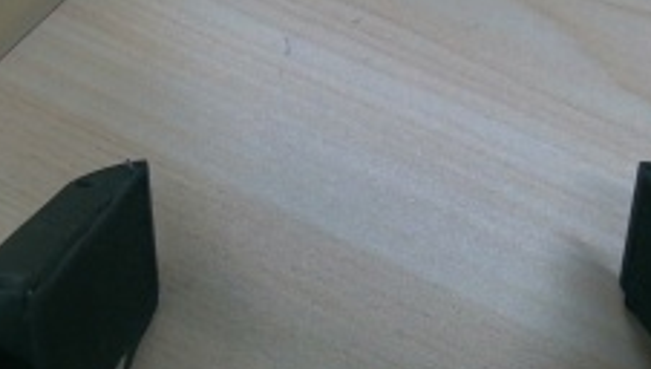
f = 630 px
Operator: Camera distance of the spot at <283, 142>, in centimeters?
Robot: 16.1
Operator: What is the depth value of the spot at <21, 367>, in centimeters?
Robot: 6.7
Operator: How far apart, point to point, are the spot at <370, 56> and the spot at <61, 240>, in centimeters?
Robot: 11.5
